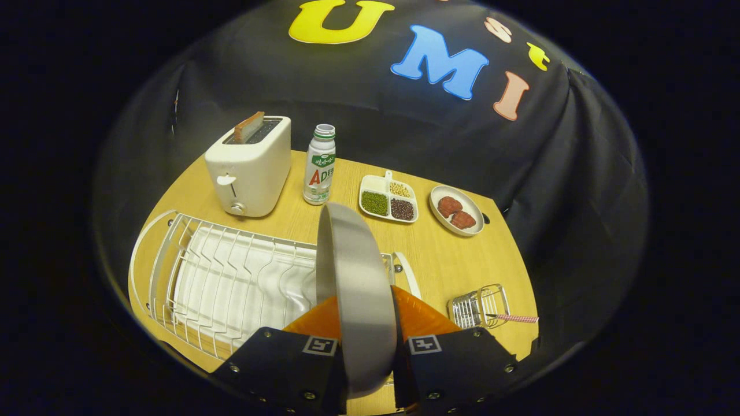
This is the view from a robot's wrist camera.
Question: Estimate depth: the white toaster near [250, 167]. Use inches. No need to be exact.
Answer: The camera is 9 inches from the white toaster near [250, 167].

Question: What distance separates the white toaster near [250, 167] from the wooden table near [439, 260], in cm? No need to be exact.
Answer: Approximately 43 centimeters.

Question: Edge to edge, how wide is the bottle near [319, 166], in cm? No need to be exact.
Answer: Just about 5 centimeters.

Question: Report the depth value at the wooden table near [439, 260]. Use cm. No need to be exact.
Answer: Estimated at 41 centimeters.

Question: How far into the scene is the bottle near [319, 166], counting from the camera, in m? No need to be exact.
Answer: 0.33 meters.

